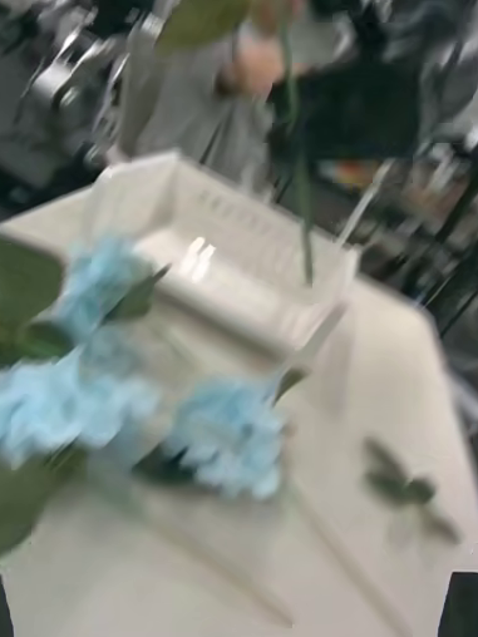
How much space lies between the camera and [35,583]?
0.31 metres

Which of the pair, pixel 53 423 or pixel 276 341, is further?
pixel 276 341

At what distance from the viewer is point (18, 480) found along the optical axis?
0.32 m

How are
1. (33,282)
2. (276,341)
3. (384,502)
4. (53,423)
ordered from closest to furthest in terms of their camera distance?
1. (53,423)
2. (33,282)
3. (384,502)
4. (276,341)

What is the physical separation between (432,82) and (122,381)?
0.983 ft

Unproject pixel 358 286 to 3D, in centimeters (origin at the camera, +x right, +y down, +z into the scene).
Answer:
(25.2, -6.7, 105.6)

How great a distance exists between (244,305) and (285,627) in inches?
18.24

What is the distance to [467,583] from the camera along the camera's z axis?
0.311ft

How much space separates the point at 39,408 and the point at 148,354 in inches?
10.35

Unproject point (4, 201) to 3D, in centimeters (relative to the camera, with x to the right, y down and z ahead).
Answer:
(-104.2, -52.0, 218.1)

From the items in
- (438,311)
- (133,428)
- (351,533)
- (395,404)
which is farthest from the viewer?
(438,311)

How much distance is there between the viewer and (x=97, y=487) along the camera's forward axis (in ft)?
1.29

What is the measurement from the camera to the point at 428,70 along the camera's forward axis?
0.31 metres

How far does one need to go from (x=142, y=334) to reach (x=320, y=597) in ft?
1.12

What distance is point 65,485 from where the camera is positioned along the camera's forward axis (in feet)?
1.25

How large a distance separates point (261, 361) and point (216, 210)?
1.075 feet

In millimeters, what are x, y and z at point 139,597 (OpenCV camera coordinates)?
(-70, 198, 335)

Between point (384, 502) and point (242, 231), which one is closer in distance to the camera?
point (384, 502)

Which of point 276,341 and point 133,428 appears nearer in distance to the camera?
point 133,428

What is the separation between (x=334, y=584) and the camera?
0.41 meters

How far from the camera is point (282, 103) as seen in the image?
1.122 feet

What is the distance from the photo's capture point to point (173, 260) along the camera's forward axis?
0.77 meters

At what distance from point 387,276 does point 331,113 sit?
3.757ft
